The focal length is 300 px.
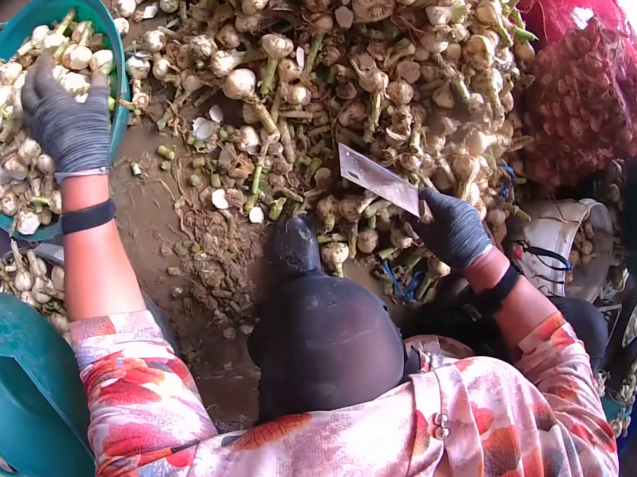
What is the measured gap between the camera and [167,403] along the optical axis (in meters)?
0.206

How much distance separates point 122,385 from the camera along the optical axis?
8.03 inches

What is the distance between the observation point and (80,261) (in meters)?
0.225

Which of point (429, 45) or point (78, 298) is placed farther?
point (429, 45)

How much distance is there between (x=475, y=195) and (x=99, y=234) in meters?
0.590

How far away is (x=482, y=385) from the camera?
0.214 meters

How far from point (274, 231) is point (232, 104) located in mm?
277

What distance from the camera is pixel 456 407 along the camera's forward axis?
19.6 centimetres

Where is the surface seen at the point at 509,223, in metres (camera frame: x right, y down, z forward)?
(0.500, -0.031, 0.672)

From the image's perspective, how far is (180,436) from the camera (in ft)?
0.580

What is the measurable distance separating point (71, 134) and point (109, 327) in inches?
7.83

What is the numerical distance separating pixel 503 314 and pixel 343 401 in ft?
0.887

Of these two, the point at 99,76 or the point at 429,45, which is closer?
the point at 99,76

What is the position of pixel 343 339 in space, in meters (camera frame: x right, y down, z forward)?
(0.020, 0.074, 0.213)

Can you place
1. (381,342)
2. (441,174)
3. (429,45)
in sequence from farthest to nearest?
(441,174), (429,45), (381,342)

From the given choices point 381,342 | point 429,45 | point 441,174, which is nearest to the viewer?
point 381,342

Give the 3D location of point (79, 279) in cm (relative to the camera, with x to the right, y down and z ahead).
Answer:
(-22.8, 4.3, 22.4)

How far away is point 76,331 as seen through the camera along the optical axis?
0.714 feet

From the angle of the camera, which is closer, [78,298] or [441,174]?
[78,298]

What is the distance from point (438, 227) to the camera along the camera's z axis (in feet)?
1.265

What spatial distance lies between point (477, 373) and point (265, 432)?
0.189m

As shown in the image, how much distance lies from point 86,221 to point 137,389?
0.554 ft

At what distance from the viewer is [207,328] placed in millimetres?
669
